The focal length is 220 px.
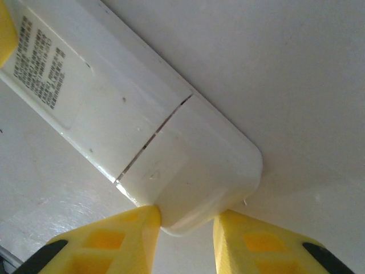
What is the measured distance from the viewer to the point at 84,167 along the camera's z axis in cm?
11.3

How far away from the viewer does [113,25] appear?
0.072 m

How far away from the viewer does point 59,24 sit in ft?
0.229

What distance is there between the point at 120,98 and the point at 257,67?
0.141 ft

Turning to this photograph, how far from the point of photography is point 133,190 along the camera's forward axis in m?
0.087

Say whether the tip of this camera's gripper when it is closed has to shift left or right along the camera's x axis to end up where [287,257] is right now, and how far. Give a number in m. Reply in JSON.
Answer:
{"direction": "right", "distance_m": 0.026}

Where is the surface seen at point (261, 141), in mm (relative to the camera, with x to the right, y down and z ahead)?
(26, 1, 72)

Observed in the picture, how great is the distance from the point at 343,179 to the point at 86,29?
3.59 inches

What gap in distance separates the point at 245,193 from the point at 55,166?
103mm

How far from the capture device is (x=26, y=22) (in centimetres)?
7.3

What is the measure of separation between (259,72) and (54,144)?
10.5 cm

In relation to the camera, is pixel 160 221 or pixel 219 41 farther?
pixel 160 221

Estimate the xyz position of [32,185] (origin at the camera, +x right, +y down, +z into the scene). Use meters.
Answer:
(-0.096, 0.031, 0.143)

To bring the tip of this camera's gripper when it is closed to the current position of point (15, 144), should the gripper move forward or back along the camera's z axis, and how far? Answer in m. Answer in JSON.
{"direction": "forward", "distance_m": 0.037}

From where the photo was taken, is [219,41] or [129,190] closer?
[219,41]

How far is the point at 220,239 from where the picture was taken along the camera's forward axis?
0.078 m

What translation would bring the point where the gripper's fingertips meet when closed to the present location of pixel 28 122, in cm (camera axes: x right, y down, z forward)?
(-8.2, -4.1, 2.3)

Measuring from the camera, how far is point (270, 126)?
69 millimetres

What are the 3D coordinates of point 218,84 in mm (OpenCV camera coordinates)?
(11, -16, 70)

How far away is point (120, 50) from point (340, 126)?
2.69 inches

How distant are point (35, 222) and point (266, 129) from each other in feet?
0.581

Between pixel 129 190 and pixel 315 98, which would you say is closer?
pixel 315 98

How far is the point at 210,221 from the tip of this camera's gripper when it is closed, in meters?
0.011

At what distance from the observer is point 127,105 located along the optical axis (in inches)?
2.86

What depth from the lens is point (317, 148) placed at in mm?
66
